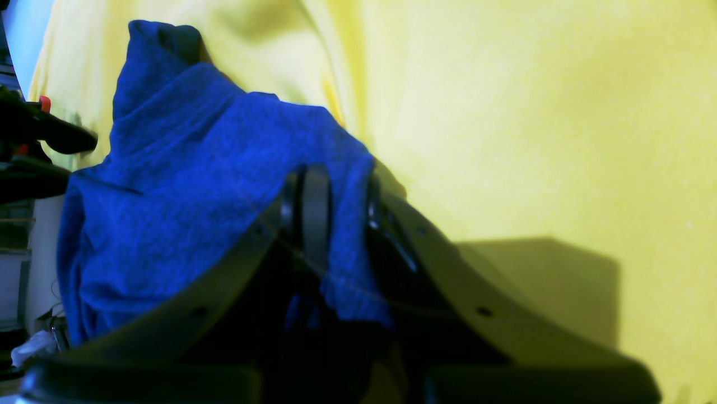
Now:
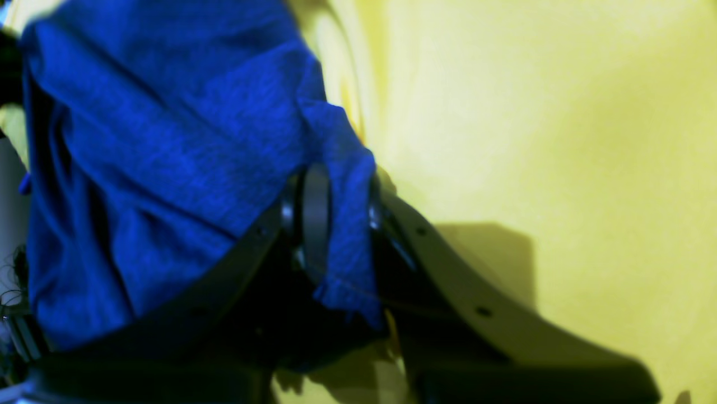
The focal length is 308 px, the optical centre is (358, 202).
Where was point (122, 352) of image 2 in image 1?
on the gripper
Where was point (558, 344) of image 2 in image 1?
on the gripper
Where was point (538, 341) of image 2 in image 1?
on the gripper
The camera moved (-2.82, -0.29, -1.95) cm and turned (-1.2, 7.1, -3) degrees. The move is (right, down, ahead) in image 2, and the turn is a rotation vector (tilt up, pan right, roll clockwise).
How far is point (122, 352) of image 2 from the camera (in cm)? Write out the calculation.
Same point in image 1: it moves with the camera, so can't triangulate
Depth ≈ 4.7 cm
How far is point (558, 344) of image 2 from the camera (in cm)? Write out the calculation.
Same point in image 1: it moves with the camera, so can't triangulate
Depth ≈ 5.1 cm
